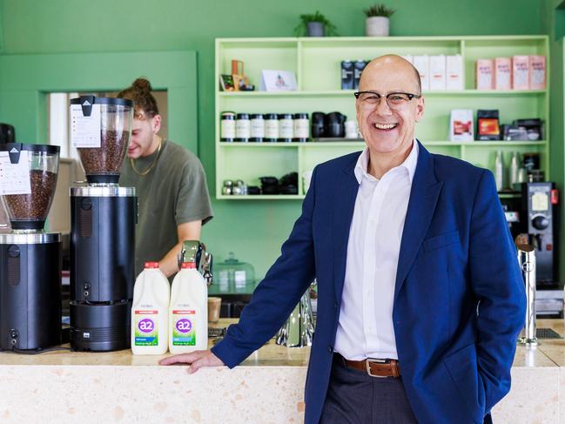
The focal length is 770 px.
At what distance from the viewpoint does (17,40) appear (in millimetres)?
5449

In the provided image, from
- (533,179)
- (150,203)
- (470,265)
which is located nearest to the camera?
(470,265)

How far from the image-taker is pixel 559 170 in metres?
4.81

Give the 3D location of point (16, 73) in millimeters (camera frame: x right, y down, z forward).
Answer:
(-1851, -965, 5352)

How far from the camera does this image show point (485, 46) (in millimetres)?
5172

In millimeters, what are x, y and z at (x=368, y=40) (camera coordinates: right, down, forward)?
(565, -1125, 5035)

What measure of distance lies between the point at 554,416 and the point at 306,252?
30.4 inches

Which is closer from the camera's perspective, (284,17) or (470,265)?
(470,265)

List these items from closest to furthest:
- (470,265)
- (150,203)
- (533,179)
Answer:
(470,265)
(150,203)
(533,179)

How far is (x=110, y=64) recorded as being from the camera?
5.29 metres

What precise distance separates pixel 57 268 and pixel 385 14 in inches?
136

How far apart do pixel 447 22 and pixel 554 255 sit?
1726mm

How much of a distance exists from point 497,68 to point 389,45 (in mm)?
718

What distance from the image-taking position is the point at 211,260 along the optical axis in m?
2.24

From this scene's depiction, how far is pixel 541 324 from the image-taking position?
104 inches

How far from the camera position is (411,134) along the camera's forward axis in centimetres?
183

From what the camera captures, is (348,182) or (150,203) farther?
(150,203)

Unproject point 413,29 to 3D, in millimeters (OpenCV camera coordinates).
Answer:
(892, -1249, 5246)

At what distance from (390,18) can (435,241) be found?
3834 millimetres

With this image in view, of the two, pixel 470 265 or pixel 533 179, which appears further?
pixel 533 179

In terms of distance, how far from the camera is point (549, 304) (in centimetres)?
441

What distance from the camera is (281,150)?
5262 millimetres

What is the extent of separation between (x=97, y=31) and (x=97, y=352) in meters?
3.72
